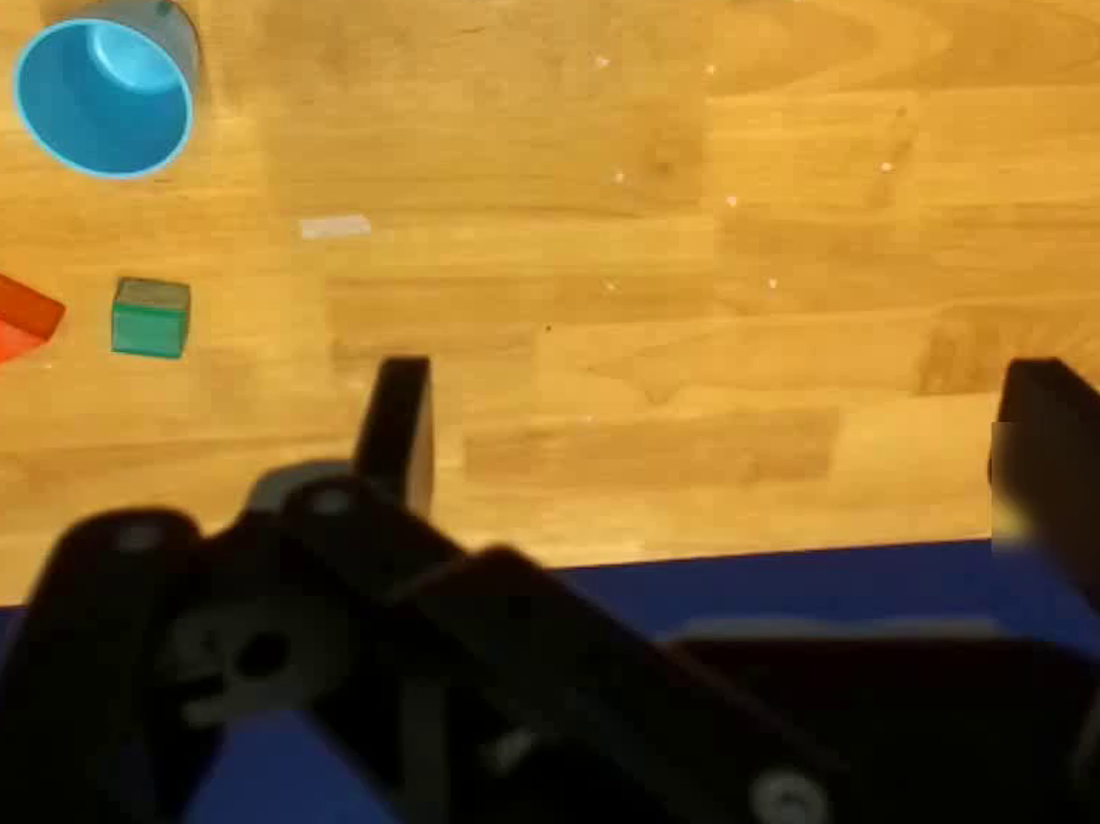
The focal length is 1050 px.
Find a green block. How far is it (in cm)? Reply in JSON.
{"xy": [147, 301], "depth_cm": 59.2}
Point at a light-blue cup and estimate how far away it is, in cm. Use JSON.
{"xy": [103, 80], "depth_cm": 51.5}
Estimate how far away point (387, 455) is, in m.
0.127
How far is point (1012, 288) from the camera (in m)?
0.654
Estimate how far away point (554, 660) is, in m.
0.084
